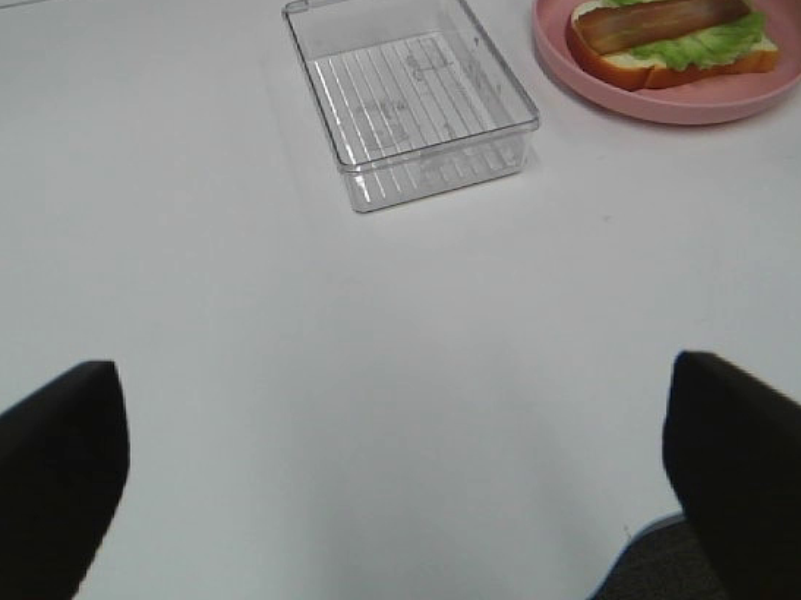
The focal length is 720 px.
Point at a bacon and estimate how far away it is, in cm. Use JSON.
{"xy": [609, 30], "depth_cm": 54.1}
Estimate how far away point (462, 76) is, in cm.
56.2
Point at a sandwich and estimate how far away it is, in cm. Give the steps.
Pixel: (671, 28)
Opposite edges: (566, 43), (760, 13)
Size in pixels = √((760 − 566)² + (43 − 13)²) = 196 px
True size ≈ 14.2 cm
Depth = focal length × true size ÷ size in pixels = 720 × 14.2 ÷ 196 = 52.2 cm
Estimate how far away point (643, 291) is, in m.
0.425
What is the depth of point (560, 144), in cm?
51.0
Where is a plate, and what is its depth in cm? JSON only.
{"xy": [724, 98], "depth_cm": 52.1}
